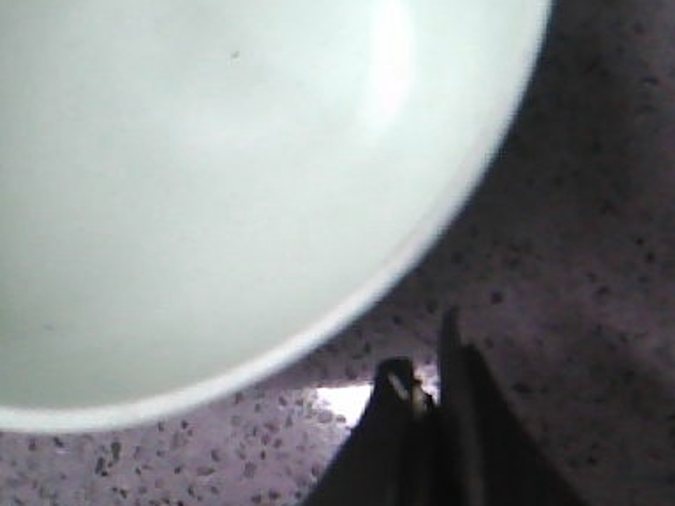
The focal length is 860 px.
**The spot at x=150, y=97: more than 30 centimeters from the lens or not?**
No.

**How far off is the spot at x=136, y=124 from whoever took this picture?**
From where the picture was taken, the spot at x=136, y=124 is about 16.8 centimeters away.

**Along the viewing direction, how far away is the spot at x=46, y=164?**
The spot at x=46, y=164 sits 16.5 centimeters from the camera.

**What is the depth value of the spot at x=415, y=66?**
The estimated depth of the spot at x=415, y=66 from the camera is 15.1 centimeters.

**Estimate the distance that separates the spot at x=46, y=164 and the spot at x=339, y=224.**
The distance from the spot at x=46, y=164 to the spot at x=339, y=224 is 5.8 centimeters.

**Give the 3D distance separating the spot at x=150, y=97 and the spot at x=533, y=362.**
The spot at x=150, y=97 and the spot at x=533, y=362 are 8.7 centimeters apart.

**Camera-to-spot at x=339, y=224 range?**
From the lens, the spot at x=339, y=224 is about 14.4 centimeters away.

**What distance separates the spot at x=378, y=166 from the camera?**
The z-distance from the camera to the spot at x=378, y=166 is 14.9 centimeters.

